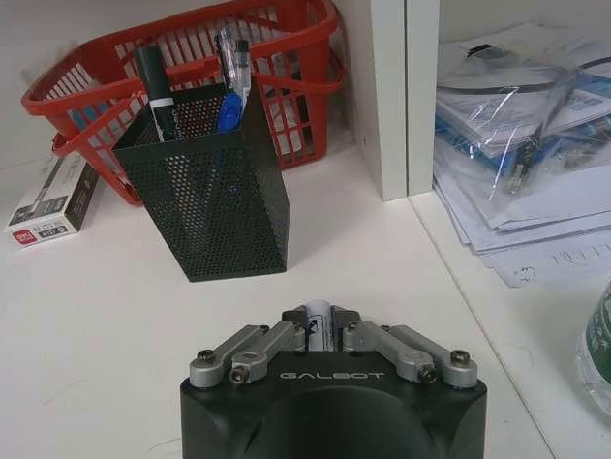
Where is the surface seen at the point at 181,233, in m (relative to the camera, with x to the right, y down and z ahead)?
(-0.078, 0.003, 0.238)

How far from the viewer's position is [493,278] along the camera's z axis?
0.748ft

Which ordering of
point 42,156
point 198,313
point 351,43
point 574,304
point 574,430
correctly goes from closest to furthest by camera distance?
point 574,430, point 574,304, point 198,313, point 351,43, point 42,156

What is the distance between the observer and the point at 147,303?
0.868 ft

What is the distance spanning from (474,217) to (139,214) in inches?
11.05

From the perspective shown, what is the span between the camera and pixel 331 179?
33.0 centimetres

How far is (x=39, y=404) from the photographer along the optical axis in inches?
8.74

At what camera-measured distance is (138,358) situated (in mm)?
232

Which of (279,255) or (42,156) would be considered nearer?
(279,255)

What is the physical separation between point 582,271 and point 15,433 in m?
0.338

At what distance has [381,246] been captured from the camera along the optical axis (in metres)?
0.263

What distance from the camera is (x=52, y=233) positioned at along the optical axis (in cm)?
33.9

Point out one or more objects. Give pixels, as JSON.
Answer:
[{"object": "black mesh pen holder", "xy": [209, 195]}]

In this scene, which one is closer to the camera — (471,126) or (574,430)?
(574,430)

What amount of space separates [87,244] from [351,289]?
23.8 centimetres

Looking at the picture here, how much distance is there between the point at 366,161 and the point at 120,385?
0.814 feet

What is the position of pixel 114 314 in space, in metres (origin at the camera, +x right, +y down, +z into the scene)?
(-0.134, 0.060, 0.264)

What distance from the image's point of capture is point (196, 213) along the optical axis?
0.743ft
